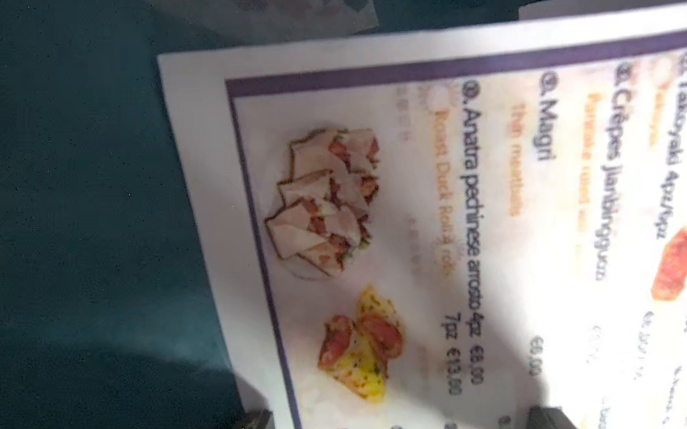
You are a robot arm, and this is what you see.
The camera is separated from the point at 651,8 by 6.4 cm.
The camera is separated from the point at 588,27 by 6.5 cm.
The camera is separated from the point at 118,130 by 7.1 cm.
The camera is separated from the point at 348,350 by 9.4 cm.
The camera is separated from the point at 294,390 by 9.8 cm.
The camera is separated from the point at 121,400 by 8.4 cm.
